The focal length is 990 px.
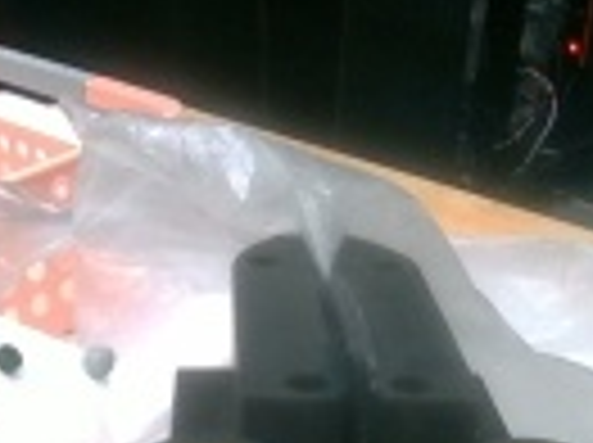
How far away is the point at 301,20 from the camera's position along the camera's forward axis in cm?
169.5

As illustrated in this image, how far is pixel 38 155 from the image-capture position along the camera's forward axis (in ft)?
1.572

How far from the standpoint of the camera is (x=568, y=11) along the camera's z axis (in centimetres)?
197.6

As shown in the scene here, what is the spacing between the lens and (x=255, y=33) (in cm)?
163.0

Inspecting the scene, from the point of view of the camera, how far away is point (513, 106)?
2.011 metres

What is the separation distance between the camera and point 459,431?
0.077 metres

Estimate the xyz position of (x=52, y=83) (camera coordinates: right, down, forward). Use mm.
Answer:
(-115, -64, 458)

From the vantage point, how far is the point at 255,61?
1.647 metres

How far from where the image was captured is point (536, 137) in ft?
6.542

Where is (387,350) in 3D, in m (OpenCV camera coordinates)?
(0.008, 0.011, 0.084)

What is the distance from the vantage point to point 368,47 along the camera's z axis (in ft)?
5.896

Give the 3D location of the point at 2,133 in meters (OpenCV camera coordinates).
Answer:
(-0.150, -0.044, 0.496)
